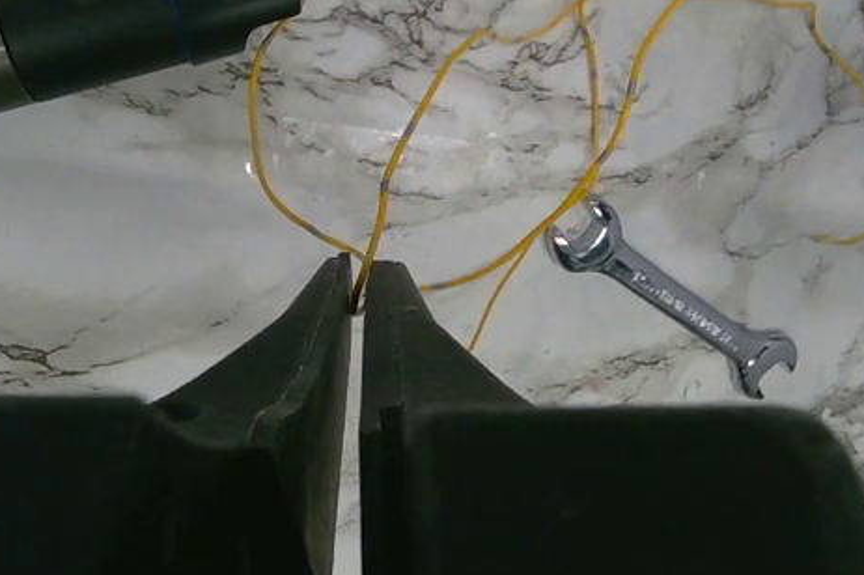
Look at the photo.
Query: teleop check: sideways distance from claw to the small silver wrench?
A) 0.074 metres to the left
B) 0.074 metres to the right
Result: B)
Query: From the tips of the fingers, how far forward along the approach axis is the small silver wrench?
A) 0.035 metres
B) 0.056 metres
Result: B)
